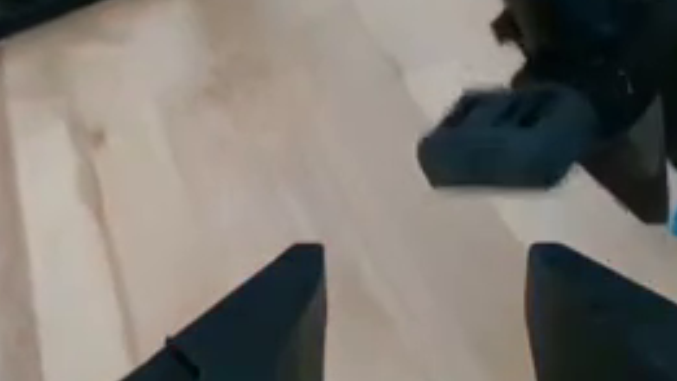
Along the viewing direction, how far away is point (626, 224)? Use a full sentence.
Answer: As far as I can tell, point (626, 224) is 40.0 cm from the camera.
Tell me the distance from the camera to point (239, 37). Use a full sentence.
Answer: The z-distance from the camera to point (239, 37) is 55.8 cm.
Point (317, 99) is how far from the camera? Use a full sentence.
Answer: Seen from the camera, point (317, 99) lies at a depth of 50.1 cm.
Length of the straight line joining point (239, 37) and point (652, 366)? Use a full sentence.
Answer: Point (239, 37) and point (652, 366) are 50.8 cm apart.
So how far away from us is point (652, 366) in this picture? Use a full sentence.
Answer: Point (652, 366) sits 7.2 cm from the camera.
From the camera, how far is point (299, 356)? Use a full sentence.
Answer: Point (299, 356) is at a depth of 8.3 cm.
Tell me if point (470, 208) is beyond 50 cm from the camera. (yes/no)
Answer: No.
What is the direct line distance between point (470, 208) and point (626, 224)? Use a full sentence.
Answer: Measured point to point, point (470, 208) and point (626, 224) are 7.5 cm apart.
